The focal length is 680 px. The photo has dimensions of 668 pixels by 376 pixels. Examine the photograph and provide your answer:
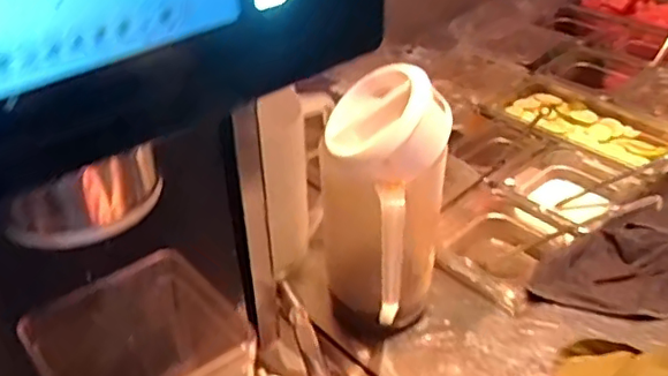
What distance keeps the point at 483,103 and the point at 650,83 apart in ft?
1.006

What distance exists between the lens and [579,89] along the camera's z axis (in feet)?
3.802

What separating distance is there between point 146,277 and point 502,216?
0.541m

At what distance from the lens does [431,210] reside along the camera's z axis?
0.869 meters

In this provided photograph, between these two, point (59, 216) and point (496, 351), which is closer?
point (59, 216)

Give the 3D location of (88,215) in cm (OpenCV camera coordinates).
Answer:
(-15.7, 1.7, 43.2)

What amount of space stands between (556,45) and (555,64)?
0.196ft

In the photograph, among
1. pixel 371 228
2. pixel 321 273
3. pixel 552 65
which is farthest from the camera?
pixel 552 65

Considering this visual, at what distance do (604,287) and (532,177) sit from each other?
0.248 metres

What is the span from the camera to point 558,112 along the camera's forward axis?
1127 mm

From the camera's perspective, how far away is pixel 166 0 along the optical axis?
0.328 m

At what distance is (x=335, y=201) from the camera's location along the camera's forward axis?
69.3 cm

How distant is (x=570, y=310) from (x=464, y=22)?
725 mm

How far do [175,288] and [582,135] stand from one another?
0.742 m

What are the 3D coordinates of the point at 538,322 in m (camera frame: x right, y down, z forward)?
(0.236, 0.155, 0.782)

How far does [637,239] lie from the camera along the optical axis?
0.837 meters

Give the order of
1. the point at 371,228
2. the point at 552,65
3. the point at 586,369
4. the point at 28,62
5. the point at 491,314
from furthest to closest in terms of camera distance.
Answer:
1. the point at 552,65
2. the point at 491,314
3. the point at 371,228
4. the point at 586,369
5. the point at 28,62

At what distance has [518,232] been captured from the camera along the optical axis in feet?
3.140

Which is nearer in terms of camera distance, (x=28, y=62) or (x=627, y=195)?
(x=28, y=62)

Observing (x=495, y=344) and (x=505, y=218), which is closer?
(x=495, y=344)

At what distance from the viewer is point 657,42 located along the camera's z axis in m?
1.254

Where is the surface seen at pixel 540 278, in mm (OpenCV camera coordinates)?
(254, 111, 831)

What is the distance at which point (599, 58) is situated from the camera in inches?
49.29
